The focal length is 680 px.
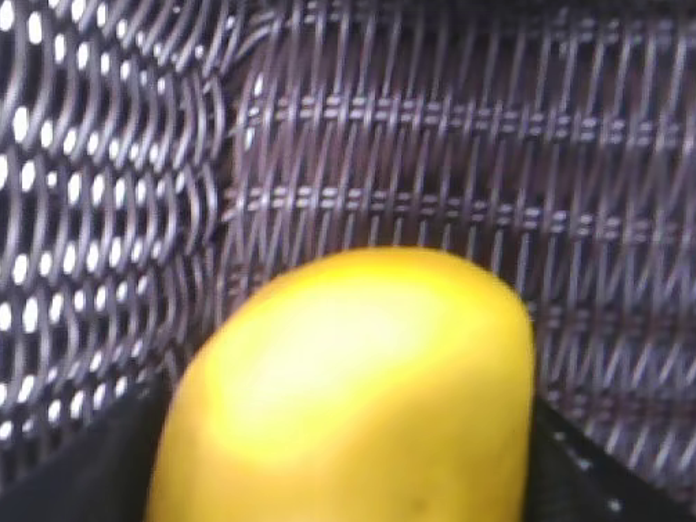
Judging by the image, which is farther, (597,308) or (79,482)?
(597,308)

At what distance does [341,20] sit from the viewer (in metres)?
0.188

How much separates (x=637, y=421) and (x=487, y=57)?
108 mm

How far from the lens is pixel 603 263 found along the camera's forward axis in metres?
0.189

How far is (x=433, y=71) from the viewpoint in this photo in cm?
18.8

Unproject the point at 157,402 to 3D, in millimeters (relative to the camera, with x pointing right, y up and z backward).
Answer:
(-31, -23, -110)

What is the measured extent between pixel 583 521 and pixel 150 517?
0.060m

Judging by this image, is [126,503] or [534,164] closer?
[126,503]

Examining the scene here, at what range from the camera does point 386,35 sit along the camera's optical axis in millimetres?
188

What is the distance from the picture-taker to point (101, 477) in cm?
8.7

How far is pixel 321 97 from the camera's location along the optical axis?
19.1cm

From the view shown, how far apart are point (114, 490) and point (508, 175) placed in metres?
0.135

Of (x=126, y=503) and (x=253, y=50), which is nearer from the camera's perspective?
(x=126, y=503)

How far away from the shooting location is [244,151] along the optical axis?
0.638 feet

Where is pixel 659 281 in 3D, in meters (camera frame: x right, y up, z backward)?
(0.084, -0.006, -0.188)

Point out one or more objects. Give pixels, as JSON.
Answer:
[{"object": "mango", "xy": [343, 388]}]

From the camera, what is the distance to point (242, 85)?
0.634 feet

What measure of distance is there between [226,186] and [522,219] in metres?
0.085
